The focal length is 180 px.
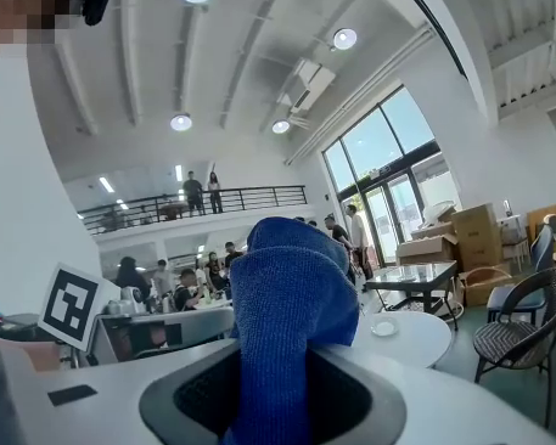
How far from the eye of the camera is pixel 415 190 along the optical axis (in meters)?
3.944

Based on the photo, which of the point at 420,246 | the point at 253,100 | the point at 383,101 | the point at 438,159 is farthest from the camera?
the point at 253,100

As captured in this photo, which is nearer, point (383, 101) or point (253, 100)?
point (383, 101)

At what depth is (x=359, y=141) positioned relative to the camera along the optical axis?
17.087 ft

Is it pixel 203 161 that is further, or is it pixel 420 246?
pixel 203 161

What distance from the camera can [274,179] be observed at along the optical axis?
673.6 cm

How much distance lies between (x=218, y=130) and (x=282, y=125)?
2.431m

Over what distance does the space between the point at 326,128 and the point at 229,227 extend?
4.345m

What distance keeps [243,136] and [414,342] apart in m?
7.313

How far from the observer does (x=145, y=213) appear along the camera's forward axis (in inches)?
188.16

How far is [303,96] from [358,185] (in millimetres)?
2965

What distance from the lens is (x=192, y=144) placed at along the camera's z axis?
18.985 ft

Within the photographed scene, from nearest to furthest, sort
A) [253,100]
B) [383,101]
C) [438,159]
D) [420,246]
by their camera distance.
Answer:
[420,246], [438,159], [383,101], [253,100]

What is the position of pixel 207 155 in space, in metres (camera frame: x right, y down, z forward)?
(-2.376, -2.339, 5.957)

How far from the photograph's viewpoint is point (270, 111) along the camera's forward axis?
5887 mm

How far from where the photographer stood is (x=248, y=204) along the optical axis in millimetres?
6028

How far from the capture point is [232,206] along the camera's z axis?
227.83 inches

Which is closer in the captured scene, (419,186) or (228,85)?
(419,186)

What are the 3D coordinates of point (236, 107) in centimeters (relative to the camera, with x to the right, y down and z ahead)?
(-129.6, -370.9, 544.4)

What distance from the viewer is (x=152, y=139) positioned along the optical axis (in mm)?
5204

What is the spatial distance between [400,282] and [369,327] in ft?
2.319

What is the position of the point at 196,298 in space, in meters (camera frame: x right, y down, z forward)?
(-1.017, 0.923, 2.033)

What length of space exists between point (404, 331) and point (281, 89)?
550.3 centimetres
